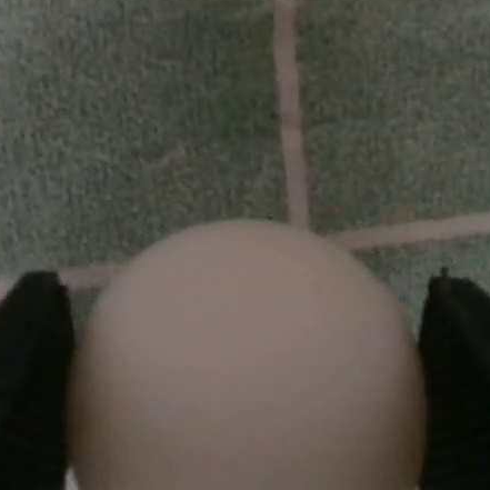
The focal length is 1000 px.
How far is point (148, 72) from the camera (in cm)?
12.9
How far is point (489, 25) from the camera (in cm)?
13.7
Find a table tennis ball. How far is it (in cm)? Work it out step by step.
Pixel: (247, 388)
Edges: (76, 355), (417, 355)
Span in the image = 417 − 76 = 341 px
True span ≈ 3.5 cm
Distance from the camera = focal length × true span ÷ span in the image = 1000 × 3.5 ÷ 341 = 10.3 cm
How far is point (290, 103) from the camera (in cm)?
13.3
